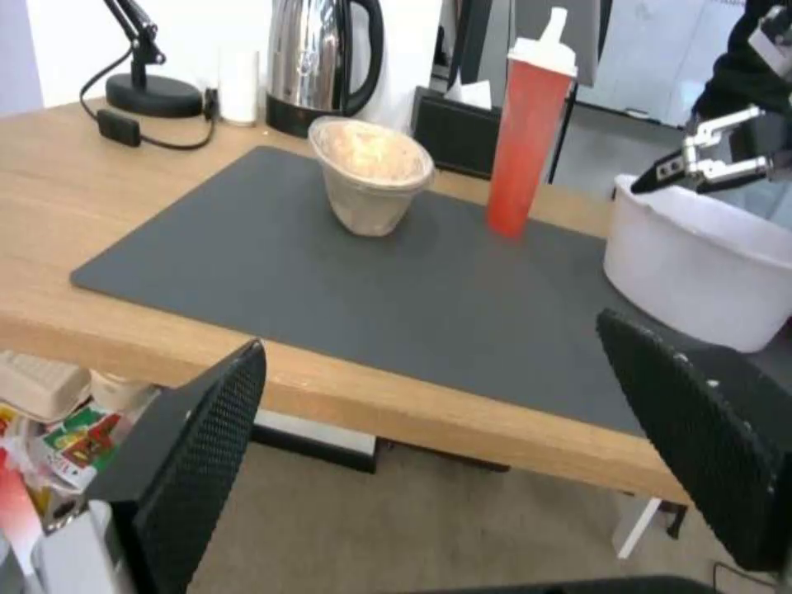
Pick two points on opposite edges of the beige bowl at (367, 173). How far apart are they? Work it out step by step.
Actual span ~ 14.8 cm
Endpoints: (310, 127), (408, 206)
Span in pixels = sqrt((408 - 310)**2 + (206 - 127)**2) = 126 px
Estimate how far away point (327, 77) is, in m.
0.74
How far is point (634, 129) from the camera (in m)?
2.92
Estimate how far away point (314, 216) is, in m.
0.49
